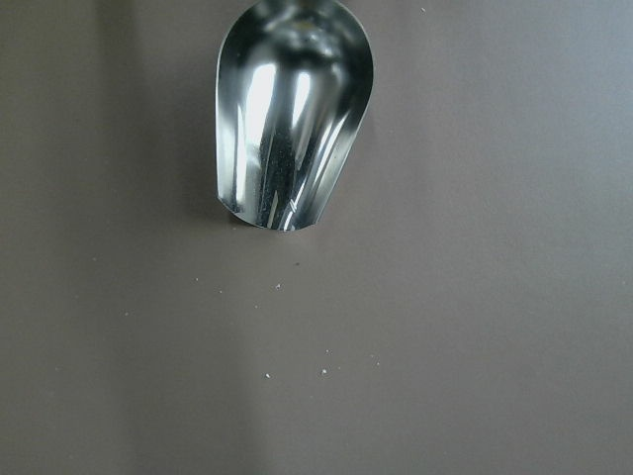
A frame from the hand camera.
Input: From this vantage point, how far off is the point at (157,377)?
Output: From where the picture was taken, the point at (157,377) is about 0.320 m away.
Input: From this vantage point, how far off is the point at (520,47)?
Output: From where the picture was taken, the point at (520,47) is about 0.326 m away.
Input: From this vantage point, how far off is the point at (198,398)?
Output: From where the picture was taken, the point at (198,398) is about 0.321 m away.
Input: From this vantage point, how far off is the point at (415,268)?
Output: From where the picture was taken, the point at (415,268) is about 0.324 m away.
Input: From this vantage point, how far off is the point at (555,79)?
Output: From where the picture was taken, the point at (555,79) is about 0.326 m away.
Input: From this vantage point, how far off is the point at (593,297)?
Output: From where the picture was taken, the point at (593,297) is about 0.327 m away.
